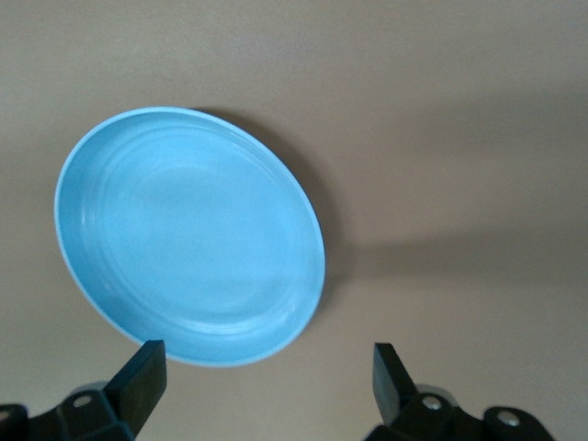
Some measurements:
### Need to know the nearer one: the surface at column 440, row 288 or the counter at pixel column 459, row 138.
The counter at pixel column 459, row 138

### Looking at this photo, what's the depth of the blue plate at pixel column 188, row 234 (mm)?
271 mm

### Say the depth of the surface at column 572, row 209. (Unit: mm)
220 mm

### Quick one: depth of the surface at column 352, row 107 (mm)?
221 mm

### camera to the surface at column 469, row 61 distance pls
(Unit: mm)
200 mm

